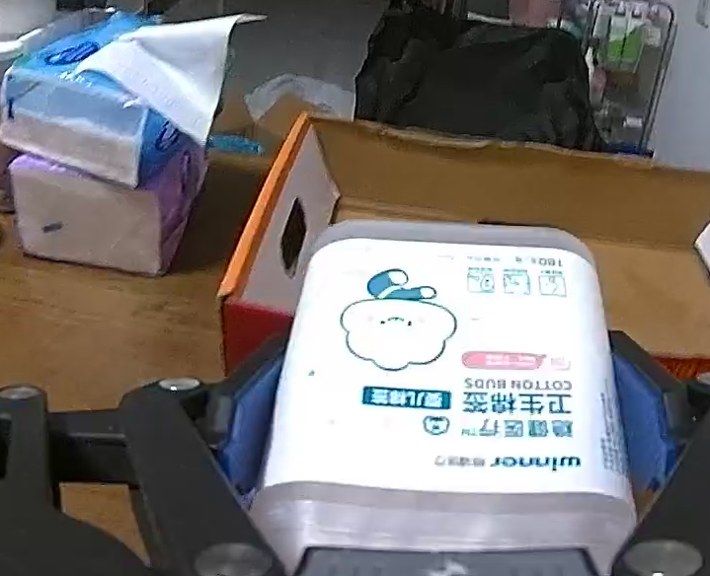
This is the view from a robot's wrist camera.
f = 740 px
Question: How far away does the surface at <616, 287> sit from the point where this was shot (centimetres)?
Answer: Roughly 48.2 cm

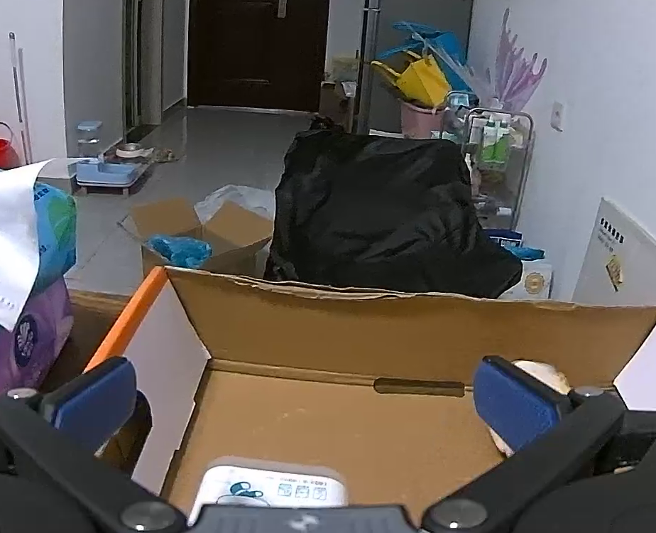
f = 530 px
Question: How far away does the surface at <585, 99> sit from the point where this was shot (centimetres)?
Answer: Roughly 135.5 cm

